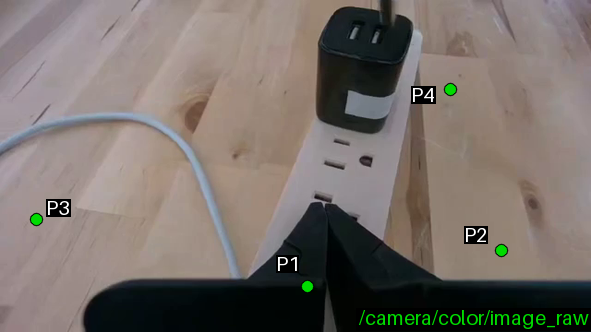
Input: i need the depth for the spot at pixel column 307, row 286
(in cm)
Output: 3.5 cm
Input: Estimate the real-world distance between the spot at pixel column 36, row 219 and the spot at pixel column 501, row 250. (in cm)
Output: 18.0 cm
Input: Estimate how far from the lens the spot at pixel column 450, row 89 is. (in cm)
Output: 15.2 cm
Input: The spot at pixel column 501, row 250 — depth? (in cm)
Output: 10.7 cm
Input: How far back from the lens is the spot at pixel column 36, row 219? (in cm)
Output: 12.0 cm
